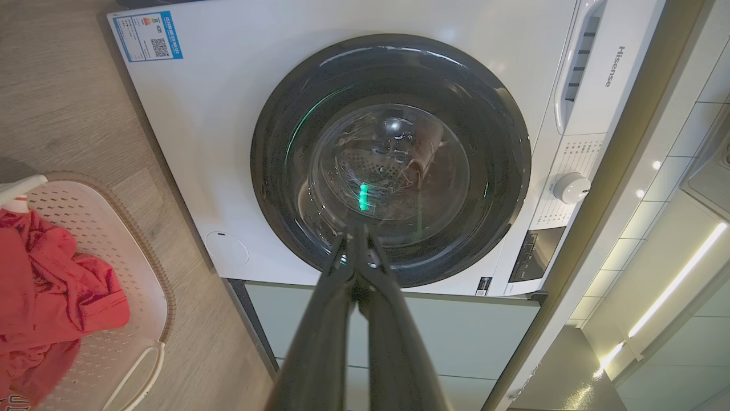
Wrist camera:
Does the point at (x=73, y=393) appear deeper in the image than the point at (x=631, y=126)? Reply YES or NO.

NO

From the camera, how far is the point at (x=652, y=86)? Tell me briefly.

Maybe 403 mm.

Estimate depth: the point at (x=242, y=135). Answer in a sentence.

The camera is 495 mm from the point at (x=242, y=135).

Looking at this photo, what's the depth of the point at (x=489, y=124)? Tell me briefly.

Close to 419 mm.

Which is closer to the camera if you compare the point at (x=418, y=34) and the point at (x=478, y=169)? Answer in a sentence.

That's the point at (x=418, y=34).

